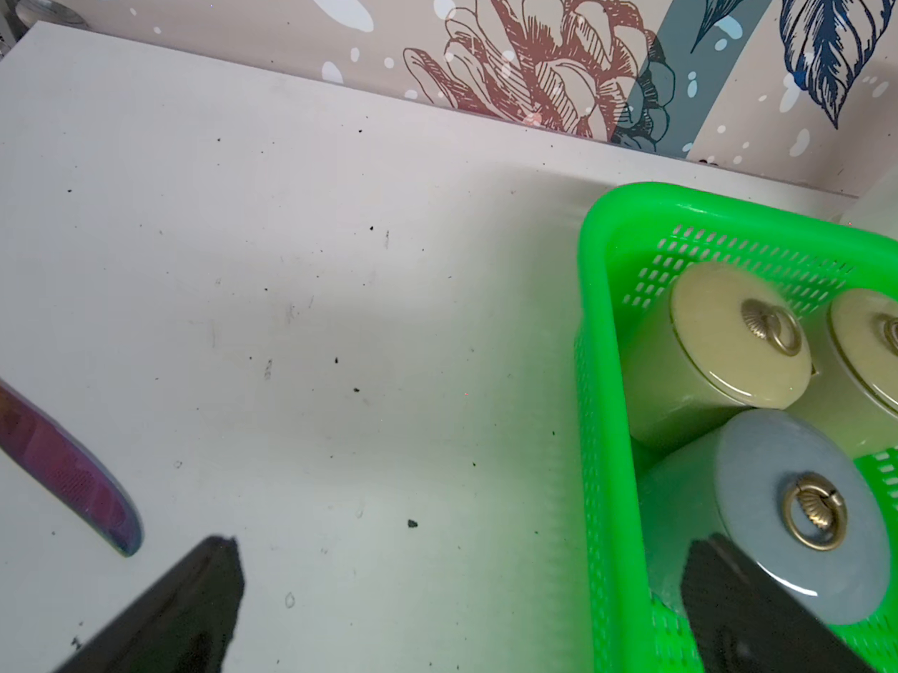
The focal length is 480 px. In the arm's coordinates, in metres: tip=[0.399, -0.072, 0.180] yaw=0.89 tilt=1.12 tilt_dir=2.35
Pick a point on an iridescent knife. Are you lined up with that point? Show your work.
Iridescent knife: pixel (52, 461)
Going straight down, the gripper lands at: (386, 614)
Gap right in the picture ~ -0.163 m
Gap up in the picture ~ 0.055 m
Picture right, in the arm's axes = (cos(yaw), sin(yaw)) = (cos(0.89), sin(0.89)) = (0.629, 0.777)
Picture up, in the arm's axes = (-sin(yaw), cos(yaw)) = (-0.777, 0.629)
Move = gap right * picture right + gap up * picture up = -0.163 * (0.629, 0.777) + 0.055 * (-0.777, 0.629) = (-0.145, -0.092) m
Target = tip + move = (0.399, -0.072) + (-0.145, -0.092) = (0.254, -0.164) m
Length of the move = sqrt((-0.145)**2 + (-0.092)**2) = 0.172 m
Lined up (within 0.02 m)? 0.172 >= 0.02, so no
